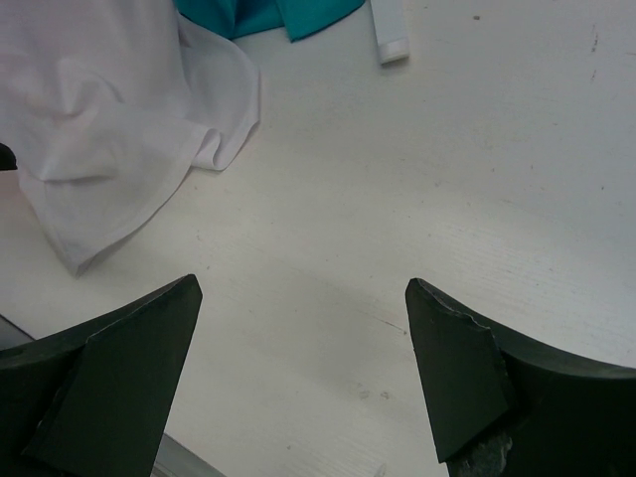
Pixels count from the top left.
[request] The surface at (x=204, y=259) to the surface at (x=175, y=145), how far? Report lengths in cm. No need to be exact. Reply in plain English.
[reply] I'd say 14 cm.
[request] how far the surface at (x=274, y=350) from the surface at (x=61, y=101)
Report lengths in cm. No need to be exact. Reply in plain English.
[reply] 38 cm
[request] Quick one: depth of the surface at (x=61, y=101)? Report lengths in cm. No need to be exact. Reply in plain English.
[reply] It's 44 cm away.
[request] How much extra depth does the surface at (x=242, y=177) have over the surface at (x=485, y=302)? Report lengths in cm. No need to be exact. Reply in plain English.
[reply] The surface at (x=242, y=177) is farther by 9 cm.
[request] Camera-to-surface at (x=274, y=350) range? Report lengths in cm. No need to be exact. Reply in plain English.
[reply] Roughly 31 cm.
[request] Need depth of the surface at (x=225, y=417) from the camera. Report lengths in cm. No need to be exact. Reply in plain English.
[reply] It's 30 cm away.
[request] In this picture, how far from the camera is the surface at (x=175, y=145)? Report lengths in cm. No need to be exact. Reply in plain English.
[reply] Its depth is about 41 cm.
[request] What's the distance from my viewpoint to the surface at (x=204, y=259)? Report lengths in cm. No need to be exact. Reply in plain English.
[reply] I'd estimate 36 cm.
